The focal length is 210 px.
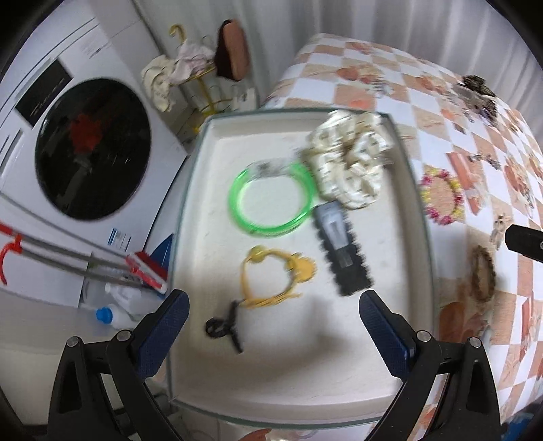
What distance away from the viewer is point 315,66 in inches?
11.30

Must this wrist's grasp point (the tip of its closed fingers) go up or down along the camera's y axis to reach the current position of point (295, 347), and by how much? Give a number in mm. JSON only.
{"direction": "down", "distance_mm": 59}

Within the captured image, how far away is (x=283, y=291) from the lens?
16.7 cm

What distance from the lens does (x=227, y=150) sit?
23.0 centimetres

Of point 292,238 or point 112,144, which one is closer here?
point 292,238

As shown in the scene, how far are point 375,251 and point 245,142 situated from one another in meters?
0.183

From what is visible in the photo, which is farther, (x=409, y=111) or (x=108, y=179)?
(x=108, y=179)

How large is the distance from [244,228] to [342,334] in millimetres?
125

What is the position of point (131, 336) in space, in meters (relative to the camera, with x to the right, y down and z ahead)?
(-0.056, 0.041, 0.061)

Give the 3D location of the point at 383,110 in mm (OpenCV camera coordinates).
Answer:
(157, -174, 233)

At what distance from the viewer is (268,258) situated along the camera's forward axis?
0.585 feet

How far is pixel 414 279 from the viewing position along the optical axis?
0.151 meters

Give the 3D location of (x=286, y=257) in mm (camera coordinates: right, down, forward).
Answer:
(11, 21, 171)

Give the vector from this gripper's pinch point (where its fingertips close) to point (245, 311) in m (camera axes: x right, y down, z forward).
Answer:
(-0.023, 0.032, 0.036)

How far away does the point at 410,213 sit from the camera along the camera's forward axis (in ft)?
0.537

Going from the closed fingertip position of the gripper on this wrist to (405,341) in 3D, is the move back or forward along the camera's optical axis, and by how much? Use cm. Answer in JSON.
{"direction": "back", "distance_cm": 7.1}

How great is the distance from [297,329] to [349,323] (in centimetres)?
4.3

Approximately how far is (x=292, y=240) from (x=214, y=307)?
0.091 m

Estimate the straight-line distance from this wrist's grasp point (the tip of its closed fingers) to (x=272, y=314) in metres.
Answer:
0.046

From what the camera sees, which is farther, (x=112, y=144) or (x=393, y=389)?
(x=112, y=144)

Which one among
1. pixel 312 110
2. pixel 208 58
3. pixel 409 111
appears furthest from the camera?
pixel 208 58

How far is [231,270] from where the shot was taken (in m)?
0.181

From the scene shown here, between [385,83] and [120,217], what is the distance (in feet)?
2.967

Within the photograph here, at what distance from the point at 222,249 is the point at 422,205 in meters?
0.184

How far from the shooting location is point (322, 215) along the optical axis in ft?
0.580

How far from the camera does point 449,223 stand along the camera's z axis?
0.169 m

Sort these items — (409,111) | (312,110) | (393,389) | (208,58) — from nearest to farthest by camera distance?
(393,389) → (312,110) → (409,111) → (208,58)
